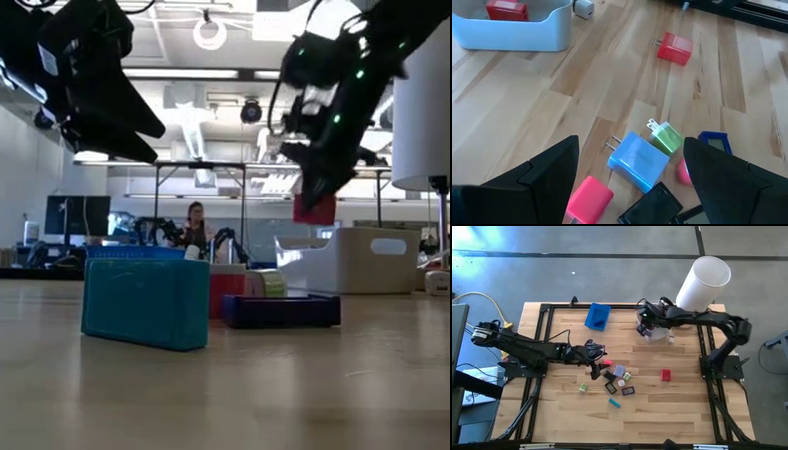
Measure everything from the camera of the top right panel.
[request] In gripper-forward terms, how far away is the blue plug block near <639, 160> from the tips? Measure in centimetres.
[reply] 9.8 cm or so.
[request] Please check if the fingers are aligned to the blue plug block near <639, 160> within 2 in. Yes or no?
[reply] no
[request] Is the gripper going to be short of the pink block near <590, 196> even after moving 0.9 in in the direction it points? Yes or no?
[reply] yes
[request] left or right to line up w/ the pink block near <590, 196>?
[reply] My answer: left.
